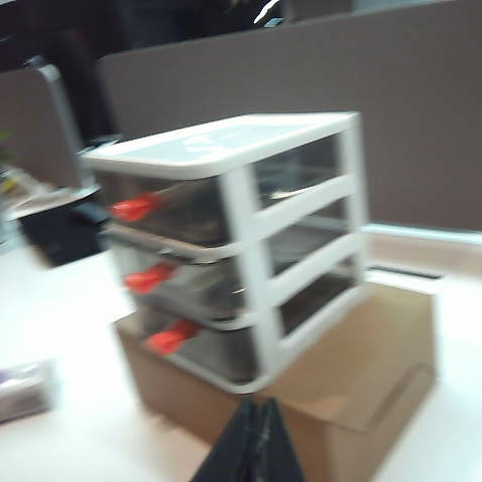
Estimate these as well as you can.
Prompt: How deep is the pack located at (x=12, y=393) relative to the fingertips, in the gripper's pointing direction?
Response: approx. 22.2 centimeters

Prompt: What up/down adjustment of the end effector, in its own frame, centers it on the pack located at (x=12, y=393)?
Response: 26.4 centimeters down

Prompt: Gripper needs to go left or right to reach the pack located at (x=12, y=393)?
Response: left

